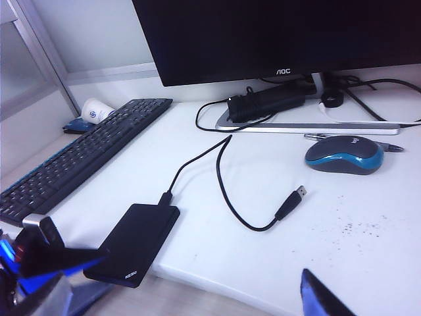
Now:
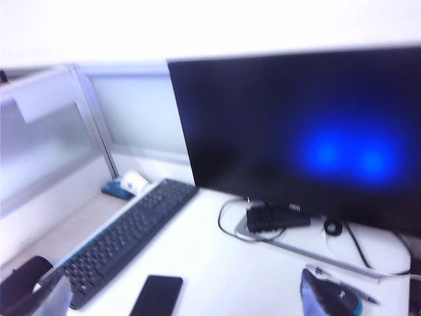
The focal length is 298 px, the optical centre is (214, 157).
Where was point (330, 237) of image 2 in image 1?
[330, 109]
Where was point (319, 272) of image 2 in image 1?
[322, 136]
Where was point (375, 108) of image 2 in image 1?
out of view
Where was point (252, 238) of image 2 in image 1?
[237, 127]
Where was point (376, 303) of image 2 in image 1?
[400, 150]
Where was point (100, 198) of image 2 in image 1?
[63, 138]
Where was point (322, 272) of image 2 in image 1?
[326, 136]
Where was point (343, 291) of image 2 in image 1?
[355, 139]
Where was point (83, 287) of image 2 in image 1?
[32, 203]
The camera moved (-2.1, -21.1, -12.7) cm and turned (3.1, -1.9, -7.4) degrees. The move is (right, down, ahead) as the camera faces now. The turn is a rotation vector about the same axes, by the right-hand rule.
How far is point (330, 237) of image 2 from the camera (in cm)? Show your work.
Match in image 1: (330, 109)
Lens distortion: small
Without the rotation = (330, 109) rotated by (-3.1, 1.9, 7.4) degrees = (345, 141)
Shift in y = 141 - 237 = -96 px
Pixels from centre = 141 - 157 = -16 px
Depth = (focal length × move down - pixels from centre × move ahead) / shift = (298 × (-21.1) - (-16) × (-12.7)) / (-96) = (-6287.8 - 203.2) / (-96) = -6491 / (-96) = 67.6 cm
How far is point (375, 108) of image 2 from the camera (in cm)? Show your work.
Match in image 1: out of view, so can't triangulate
Depth by eye ≈ 45.8 cm
